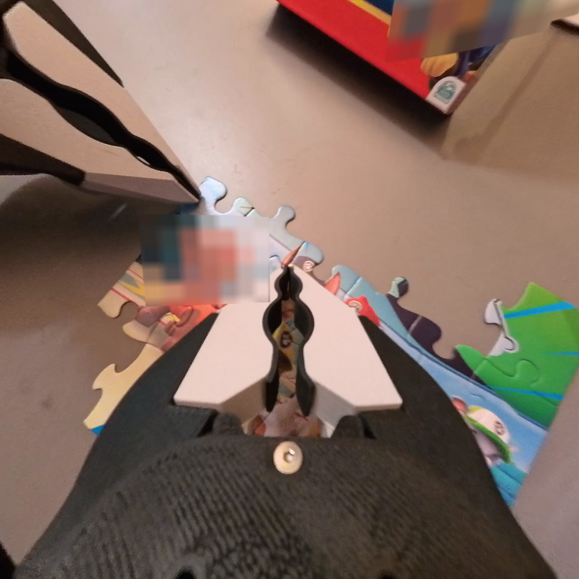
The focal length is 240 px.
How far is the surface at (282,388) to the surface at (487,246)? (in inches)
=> 6.4 in
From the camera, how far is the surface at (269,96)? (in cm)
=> 19.3 cm
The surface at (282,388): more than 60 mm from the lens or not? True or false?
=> true
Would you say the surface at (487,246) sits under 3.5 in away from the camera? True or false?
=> false
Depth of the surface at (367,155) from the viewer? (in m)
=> 0.179 m
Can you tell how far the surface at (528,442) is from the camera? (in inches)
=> 5.4 in
